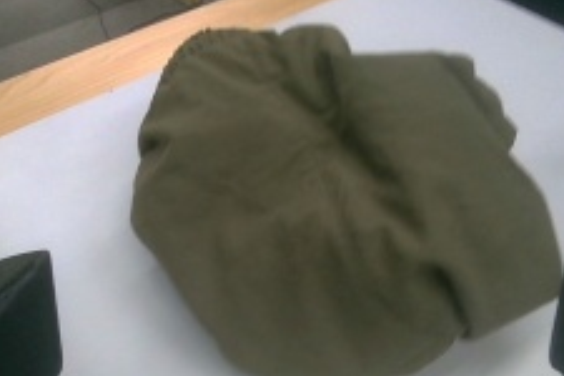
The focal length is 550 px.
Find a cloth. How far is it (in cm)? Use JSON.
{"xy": [337, 206], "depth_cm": 24.5}
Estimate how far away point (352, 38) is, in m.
0.501
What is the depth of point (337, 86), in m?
0.269
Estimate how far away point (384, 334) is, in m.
0.241
